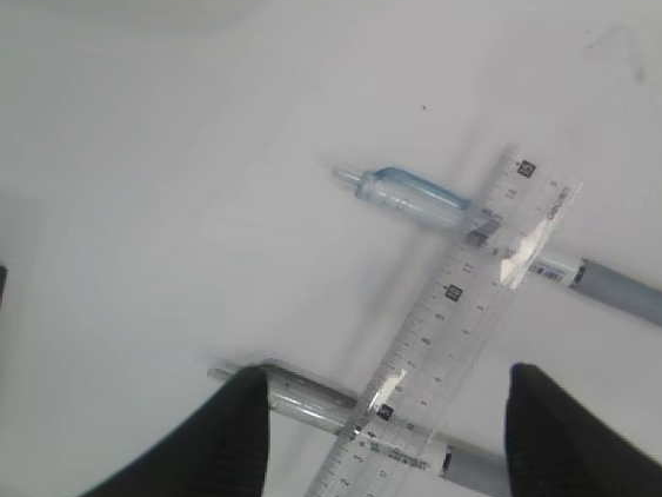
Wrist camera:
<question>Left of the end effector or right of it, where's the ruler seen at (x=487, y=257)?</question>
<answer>Right.</answer>
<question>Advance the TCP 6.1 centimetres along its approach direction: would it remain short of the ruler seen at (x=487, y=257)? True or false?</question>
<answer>True</answer>
